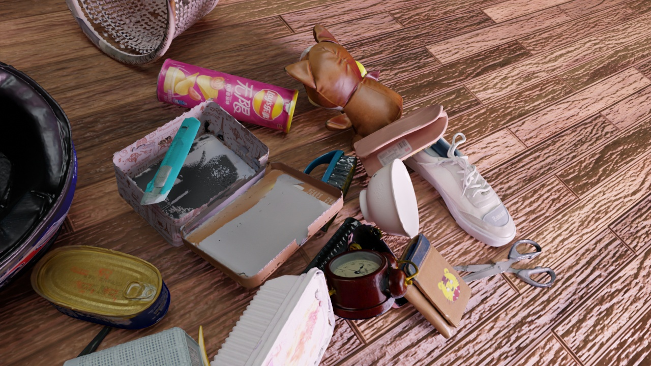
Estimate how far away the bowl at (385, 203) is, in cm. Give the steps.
Edge pixels: (396, 159), (396, 235)
Physical size parallel to the image plane ~ 11.2 cm
Size in pixels = 235 - 159 = 76 px
Focal length ~ 470 px
Distance = focal length * physical size / size in pixels = 470 * 11.2 / 76 = 69.3 cm
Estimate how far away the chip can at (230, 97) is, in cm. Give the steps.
Edge pixels: (158, 78), (293, 112)
Physical size parallel to the image plane ~ 22.3 cm
Size in pixels = sqrt((293 - 158)**2 + (112 - 78)**2) = 139 px
Distance = focal length * physical size / size in pixels = 470 * 22.3 / 139 = 75.4 cm
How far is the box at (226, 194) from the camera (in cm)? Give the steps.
Edge pixels: (142, 138), (299, 248)
Physical size parallel to the image plane ~ 25.3 cm
Size in pixels = sqrt((299 - 142)**2 + (248 - 138)**2) = 192 px
Distance = focal length * physical size / size in pixels = 470 * 25.3 / 192 = 61.9 cm
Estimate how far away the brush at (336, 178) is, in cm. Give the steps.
Edge pixels: (355, 157), (321, 229)
Physical size parallel to the image plane ~ 11.8 cm
Size in pixels = sqrt((355 - 321)**2 + (229 - 157)**2) = 80 px
Distance = focal length * physical size / size in pixels = 470 * 11.8 / 80 = 69.3 cm
